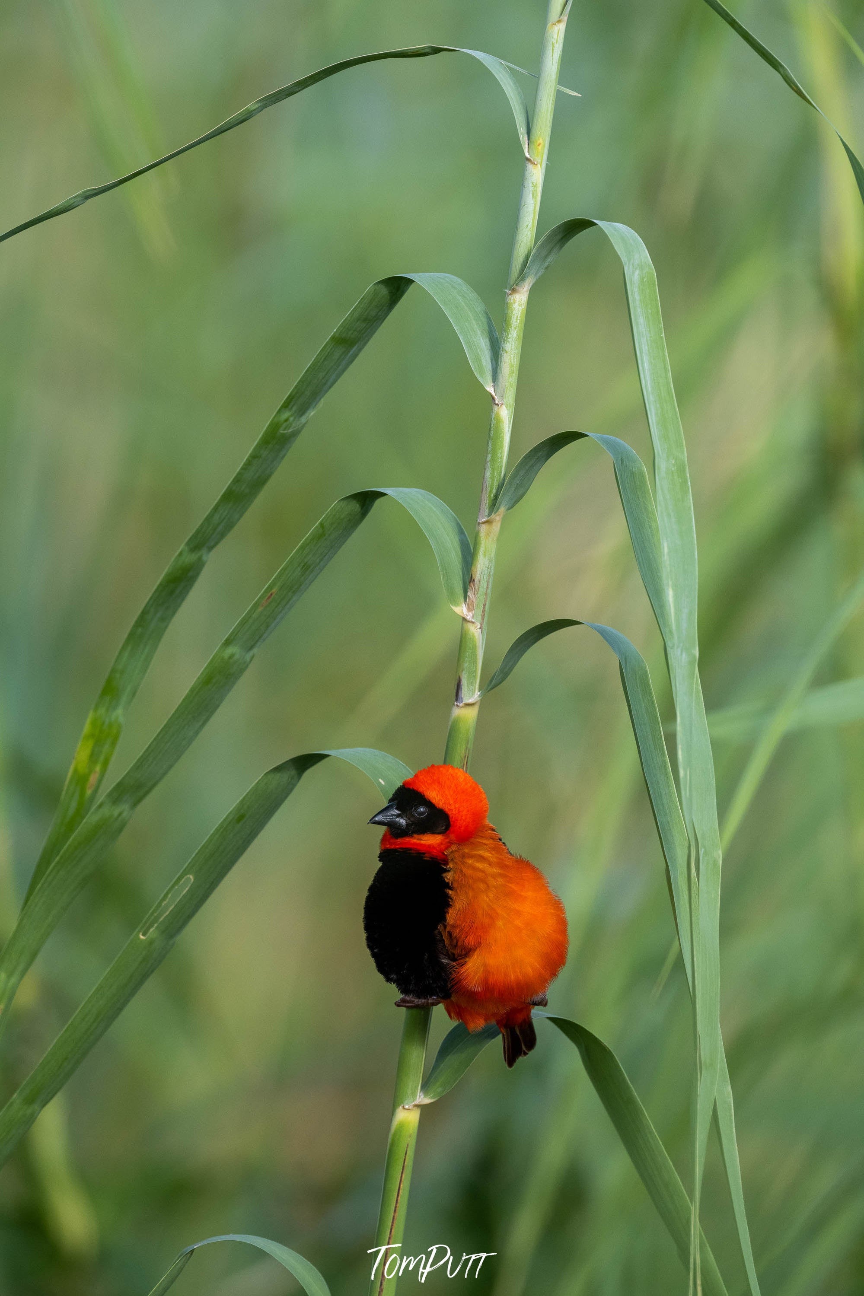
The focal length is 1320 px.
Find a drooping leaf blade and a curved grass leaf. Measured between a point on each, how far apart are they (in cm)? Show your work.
Drooping leaf blade: pixel (676, 661), depth ≈ 37.2 cm
Curved grass leaf: pixel (228, 519), depth ≈ 46.2 cm
Gap across the image ≈ 14.9 cm
Depth gap = 46.2 − 37.2 = 9.0 cm
Distance = √(gap across the image² + depth gap²) = √(14.9² + 9.0²) = 17.4 cm
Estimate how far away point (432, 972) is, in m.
0.422
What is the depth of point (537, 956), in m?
0.427
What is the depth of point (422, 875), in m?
0.427
